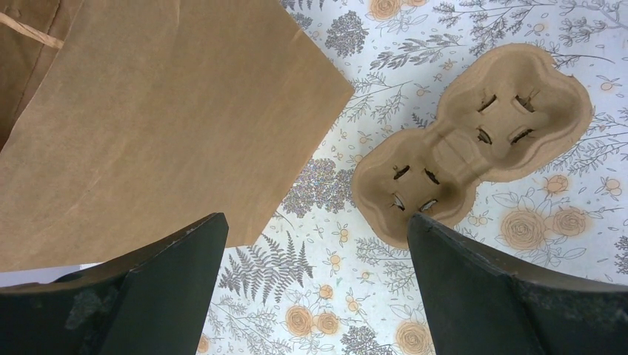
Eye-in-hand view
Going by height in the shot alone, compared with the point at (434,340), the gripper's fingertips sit higher.
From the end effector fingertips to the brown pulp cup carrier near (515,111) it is 26.5 centimeters.
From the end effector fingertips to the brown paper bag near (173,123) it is 14.0 centimeters.
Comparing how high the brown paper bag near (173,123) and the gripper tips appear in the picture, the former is higher.
